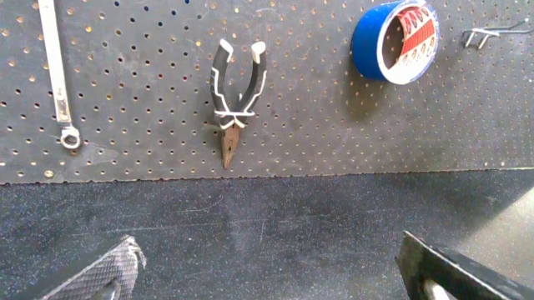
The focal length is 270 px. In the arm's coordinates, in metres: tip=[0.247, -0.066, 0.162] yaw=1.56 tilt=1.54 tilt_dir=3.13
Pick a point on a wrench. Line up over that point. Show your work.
Wrench: at (57, 76)
Spot straight below the gripper: below the image
Offset right in the image ≈ -0.208 m
Offset up in the image ≈ 0.181 m
Image right, in the arm's axes = (cos(yaw), sin(yaw)) = (cos(1.56), sin(1.56)) = (0.011, 1.000)
Image up, in the arm's axes = (-sin(yaw), cos(yaw)) = (-1.000, 0.011)
Move = offset right * image right + offset up * image up = -0.208 * (0.011, 1.000) + 0.181 * (-1.000, 0.011) = (-0.183, -0.206) m
Goal = tip + move = (0.247, -0.066) + (-0.183, -0.206) = (0.064, -0.272) m
Distance to move = sqrt((-0.183)^2 + (-0.206)^2) = 0.276 m
Already lined up (within 0.02 m)? 0.276 >= 0.02, so no
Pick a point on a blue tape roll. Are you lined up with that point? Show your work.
Blue tape roll: at (392, 42)
Spot straight below the gripper: below the image
Offset right in the image ≈ 0.141 m
Offset up in the image ≈ 0.321 m
Image right, in the arm's axes = (cos(yaw), sin(yaw)) = (cos(1.56), sin(1.56)) = (0.011, 1.000)
Image up, in the arm's axes = (-sin(yaw), cos(yaw)) = (-1.000, 0.011)
Move = offset right * image right + offset up * image up = 0.141 * (0.011, 1.000) + 0.321 * (-1.000, 0.011) = (-0.319, 0.145) m
Goal = tip + move = (0.247, -0.066) + (-0.319, 0.145) = (-0.072, 0.079) m
Distance to move = sqrt((-0.319)^2 + 0.145^2) = 0.350 m
Lined up (within 0.02 m)? 0.350 >= 0.02, so no
